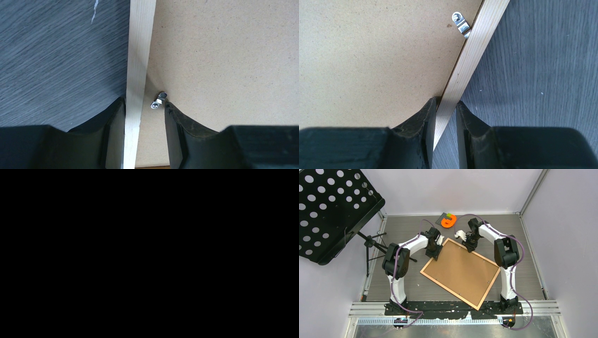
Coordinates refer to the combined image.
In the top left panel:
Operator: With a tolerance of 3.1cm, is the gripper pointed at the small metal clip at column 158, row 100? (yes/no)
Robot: Yes.
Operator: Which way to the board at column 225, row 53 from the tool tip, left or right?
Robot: right
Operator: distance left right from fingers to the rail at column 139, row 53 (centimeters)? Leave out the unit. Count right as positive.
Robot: -0.4
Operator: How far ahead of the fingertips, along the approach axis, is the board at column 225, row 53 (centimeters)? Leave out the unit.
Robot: 2.2
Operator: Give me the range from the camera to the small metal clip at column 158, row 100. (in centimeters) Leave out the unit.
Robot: 15.4
